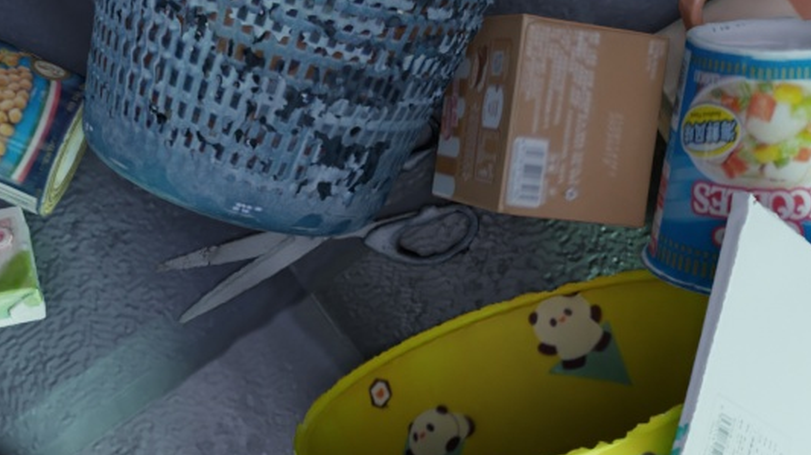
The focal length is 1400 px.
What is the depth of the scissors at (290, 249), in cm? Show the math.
Opposite edges: (192, 304), (476, 236)
Real size across the line of sight ≈ 15.7 cm
Apparent size = √((476 - 192)² + (304 - 236)²) = 292 px
Distance from the camera = focal length · real size / apparent size = 1400 · 15.7 / 292 = 75.3 cm
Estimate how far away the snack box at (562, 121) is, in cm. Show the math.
Opposite edges: (443, 105), (657, 132)
Real size across the line of sight ≈ 10.7 cm
Apparent size = √((657 - 443)² + (132 - 105)²) = 216 px
Distance from the camera = focal length · real size / apparent size = 1400 · 10.7 / 216 = 69.4 cm
